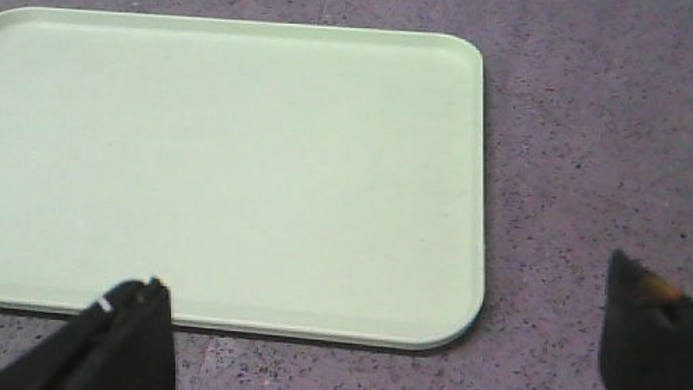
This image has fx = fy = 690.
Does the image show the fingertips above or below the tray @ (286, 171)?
In the image, the fingertips are below the tray @ (286, 171).

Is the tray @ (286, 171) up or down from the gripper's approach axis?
It's down in the gripper's frame.

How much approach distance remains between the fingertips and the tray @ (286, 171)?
About 0.28 metres, forward only.

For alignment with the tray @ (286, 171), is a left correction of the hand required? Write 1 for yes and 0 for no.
1

